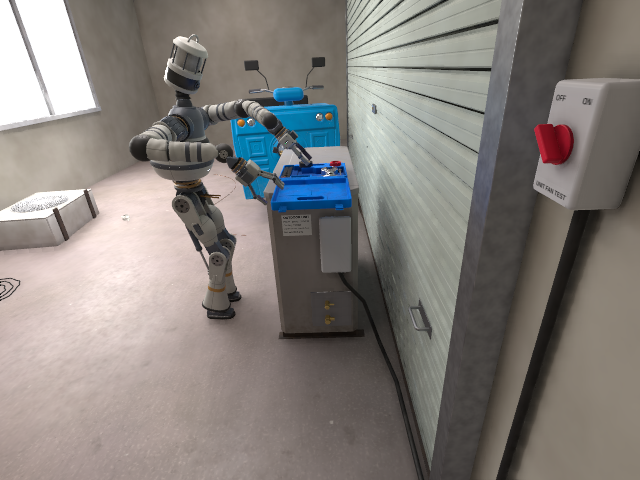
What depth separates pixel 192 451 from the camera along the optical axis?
1.345 meters

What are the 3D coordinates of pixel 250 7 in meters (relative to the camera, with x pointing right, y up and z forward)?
(-1.169, 3.910, 5.944)

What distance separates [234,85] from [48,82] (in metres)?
3.068

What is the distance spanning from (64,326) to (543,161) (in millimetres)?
2465

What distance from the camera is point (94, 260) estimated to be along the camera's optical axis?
2.785 metres

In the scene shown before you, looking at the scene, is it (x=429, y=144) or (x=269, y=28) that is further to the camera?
(x=269, y=28)

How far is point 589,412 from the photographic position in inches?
21.66

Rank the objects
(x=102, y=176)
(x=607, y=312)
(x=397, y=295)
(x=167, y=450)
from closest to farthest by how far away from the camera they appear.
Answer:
(x=607, y=312) → (x=167, y=450) → (x=397, y=295) → (x=102, y=176)

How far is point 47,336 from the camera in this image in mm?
1986

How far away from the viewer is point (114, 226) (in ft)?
11.147

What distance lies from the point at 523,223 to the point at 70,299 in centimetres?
262.7

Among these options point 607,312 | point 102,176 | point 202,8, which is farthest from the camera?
point 202,8

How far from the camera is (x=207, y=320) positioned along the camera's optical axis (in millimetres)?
2049

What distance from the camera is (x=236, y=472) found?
1267 millimetres

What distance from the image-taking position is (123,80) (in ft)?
18.229

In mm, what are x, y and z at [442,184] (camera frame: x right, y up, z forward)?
(347, 157, 1003)

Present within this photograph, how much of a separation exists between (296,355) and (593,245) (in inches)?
57.56

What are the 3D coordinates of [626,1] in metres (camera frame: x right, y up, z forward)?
(0.396, 0.308, 0.456)

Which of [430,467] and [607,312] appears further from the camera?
[430,467]

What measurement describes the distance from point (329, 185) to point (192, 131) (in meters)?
0.670

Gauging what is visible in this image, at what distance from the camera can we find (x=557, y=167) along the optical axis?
19.59 inches

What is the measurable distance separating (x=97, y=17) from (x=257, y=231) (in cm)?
439.2

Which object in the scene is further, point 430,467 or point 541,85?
point 430,467
